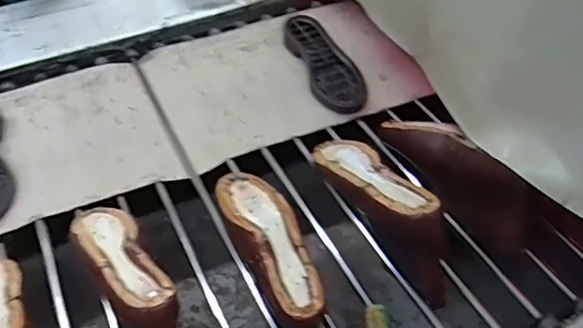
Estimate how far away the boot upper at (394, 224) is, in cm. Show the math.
Edge pixels: (315, 145), (445, 305)
True size ≈ 27.8 cm
Size in pixels = √((445 − 315)² + (305 − 145)²) = 206 px
Focal length ≈ 550 px
Depth = focal length × true size ÷ size in pixels = 550 × 27.8 ÷ 206 = 74.2 cm
